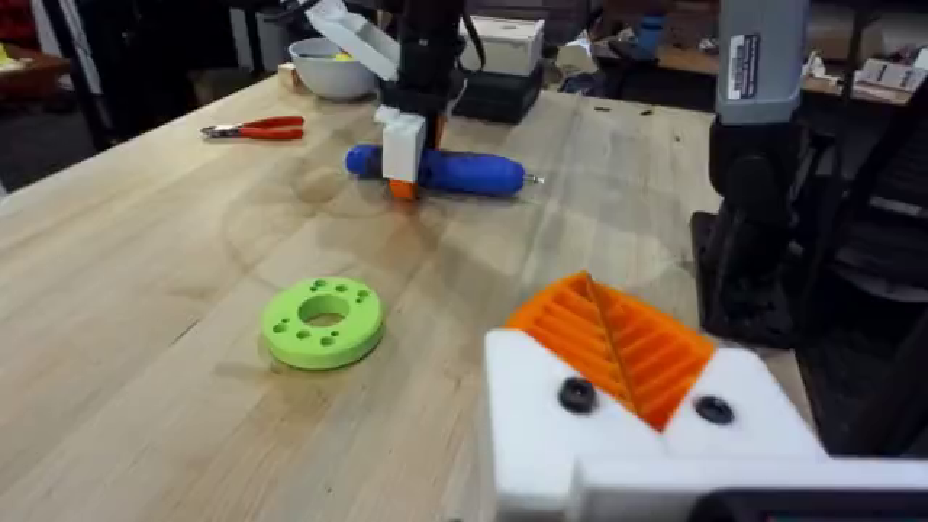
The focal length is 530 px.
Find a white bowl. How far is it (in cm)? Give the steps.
Pixel: (331, 65)
Edges: (290, 44), (362, 96)
Size in the image = √((362 − 290)² + (96 − 44)²) = 89 px
Actual size ≈ 14.1 cm
Distance = focal length × actual size ÷ size in the image = 530 × 14.1 ÷ 89 = 84.0 cm
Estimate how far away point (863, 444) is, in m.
0.275
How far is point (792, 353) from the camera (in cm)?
41.7
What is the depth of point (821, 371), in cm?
147.8
